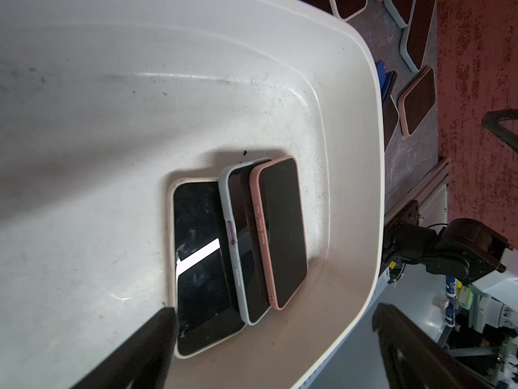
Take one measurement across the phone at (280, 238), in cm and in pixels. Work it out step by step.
Actual size ≈ 14.9 cm
Opposite edges: (272, 160), (287, 303)
Size in pixels = sqrt((287 - 272)^2 + (303 - 160)^2) = 144 px
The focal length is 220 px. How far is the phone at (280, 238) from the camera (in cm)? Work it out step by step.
Depth = focal length * actual size / size in pixels = 220 * 14.9 / 144 = 22.8 cm
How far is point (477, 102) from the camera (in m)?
0.502
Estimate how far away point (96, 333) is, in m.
0.164
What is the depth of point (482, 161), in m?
0.536
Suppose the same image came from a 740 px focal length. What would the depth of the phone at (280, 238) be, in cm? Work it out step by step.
Depth = focal length * actual size / size in pixels = 740 * 14.9 / 144 = 76.6 cm
